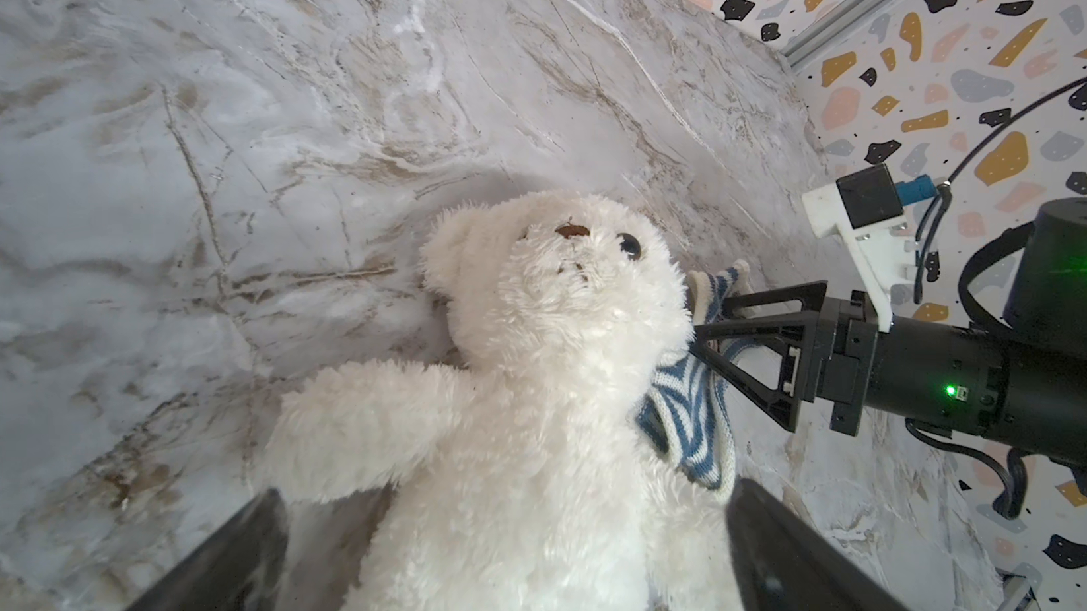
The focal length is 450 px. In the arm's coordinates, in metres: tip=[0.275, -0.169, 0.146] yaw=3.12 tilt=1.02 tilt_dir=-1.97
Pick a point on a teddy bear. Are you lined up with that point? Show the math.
Teddy bear: at (541, 527)
Spot straight below the gripper: (343, 506)
Error right in the picture: about 0.049 m
Error up in the picture: about -0.006 m
Picture right, in the arm's axes = (cos(yaw), sin(yaw)) = (cos(3.12), sin(3.12)) = (-1.000, 0.022)
Picture up, in the arm's axes = (-sin(yaw), cos(yaw)) = (-0.022, -1.000)
Move = error right * picture right + error up * picture up = 0.049 * (-1.000, 0.022) + (-0.006) * (-0.022, -1.000) = (-0.049, 0.007) m
Goal = tip + move = (0.275, -0.169) + (-0.049, 0.007) = (0.226, -0.162) m
Distance to move = sqrt((-0.049)^2 + 0.007^2) = 0.049 m
Lined up (within 0.02 m)? 0.049 >= 0.02, so no
